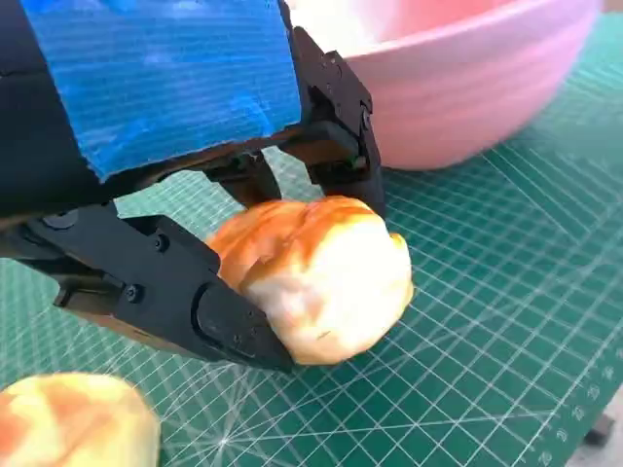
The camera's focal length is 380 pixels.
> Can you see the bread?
Yes.
